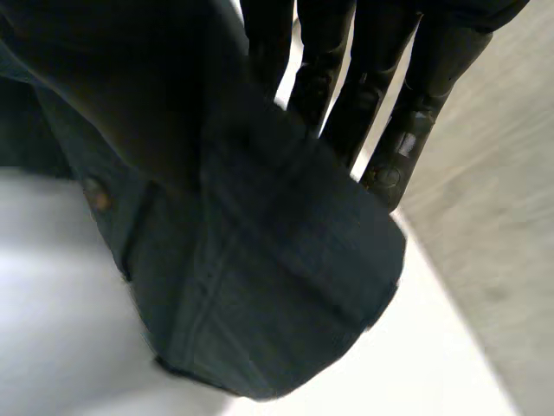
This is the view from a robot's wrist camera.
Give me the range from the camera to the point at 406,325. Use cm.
39.6 centimetres.

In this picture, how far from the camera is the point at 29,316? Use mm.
Roughly 160 millimetres from the viewpoint.

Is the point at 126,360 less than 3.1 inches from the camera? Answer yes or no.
no

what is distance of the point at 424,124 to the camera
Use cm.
Around 11.8 centimetres.

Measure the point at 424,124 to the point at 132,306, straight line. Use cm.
Best guess: 17.6 centimetres.

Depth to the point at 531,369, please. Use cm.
Depth: 52.0 centimetres.

